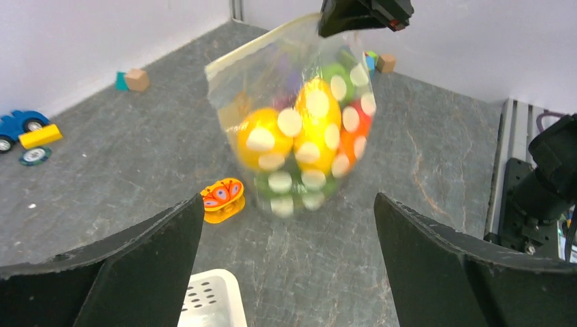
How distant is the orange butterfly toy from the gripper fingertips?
10.1 inches.
